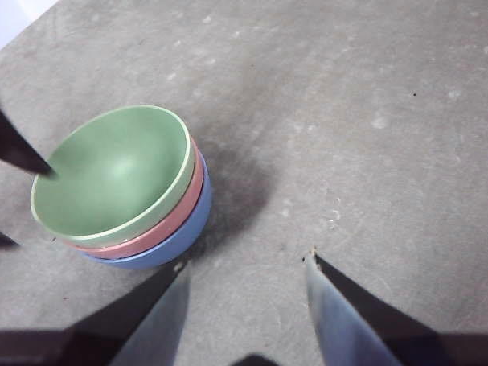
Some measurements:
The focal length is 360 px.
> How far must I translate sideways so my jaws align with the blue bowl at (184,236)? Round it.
Just about 6 cm to the left.
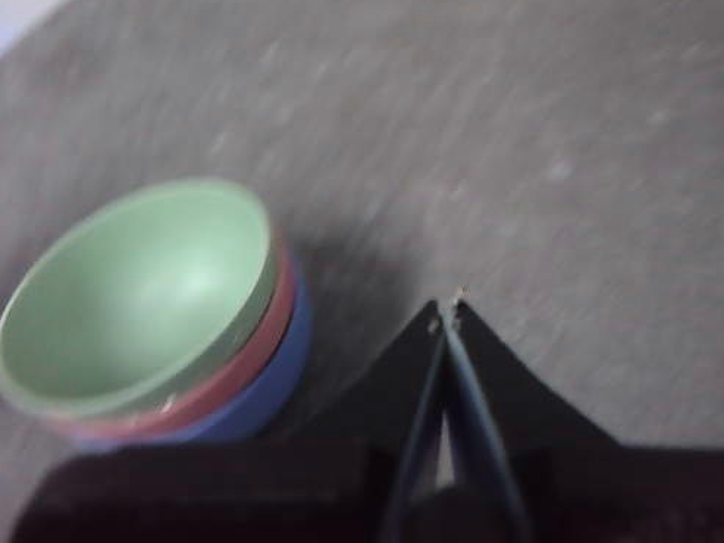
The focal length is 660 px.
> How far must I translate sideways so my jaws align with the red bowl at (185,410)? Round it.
Just about 12 cm to the left.
